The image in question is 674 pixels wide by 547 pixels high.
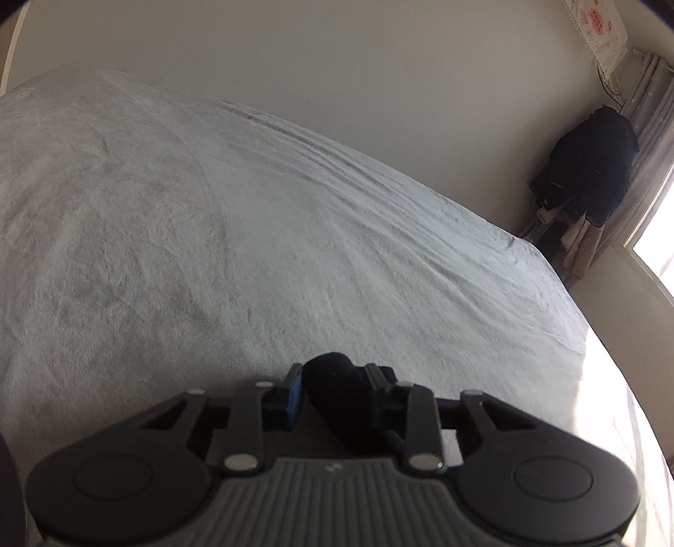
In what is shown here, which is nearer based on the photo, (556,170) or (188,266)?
(188,266)

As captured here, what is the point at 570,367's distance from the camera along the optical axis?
0.429 meters

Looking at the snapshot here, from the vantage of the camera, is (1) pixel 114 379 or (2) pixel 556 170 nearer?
(1) pixel 114 379

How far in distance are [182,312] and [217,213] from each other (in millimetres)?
116

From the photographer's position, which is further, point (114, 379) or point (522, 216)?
point (522, 216)

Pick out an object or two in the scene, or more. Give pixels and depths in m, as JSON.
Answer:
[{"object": "wall", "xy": [337, 75], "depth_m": 1.001}, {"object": "black garment", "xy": [332, 378], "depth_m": 0.146}, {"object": "grey bed cover", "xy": [211, 235], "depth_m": 0.220}]

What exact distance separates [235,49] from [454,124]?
40.89 inches

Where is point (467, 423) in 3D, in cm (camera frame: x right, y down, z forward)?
(4.2, 3.9, 8.5)

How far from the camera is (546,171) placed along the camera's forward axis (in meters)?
1.536

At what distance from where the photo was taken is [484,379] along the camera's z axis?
257 millimetres

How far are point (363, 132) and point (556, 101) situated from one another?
1.281 m

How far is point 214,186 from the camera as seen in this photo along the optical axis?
0.276m

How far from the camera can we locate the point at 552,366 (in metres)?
0.378

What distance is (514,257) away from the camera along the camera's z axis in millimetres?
810

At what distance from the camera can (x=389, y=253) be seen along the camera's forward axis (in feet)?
1.140

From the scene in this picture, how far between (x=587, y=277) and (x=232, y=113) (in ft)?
7.238

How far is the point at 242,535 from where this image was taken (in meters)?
0.039

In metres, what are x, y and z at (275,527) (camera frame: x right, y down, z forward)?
(-0.009, 0.039, 0.042)
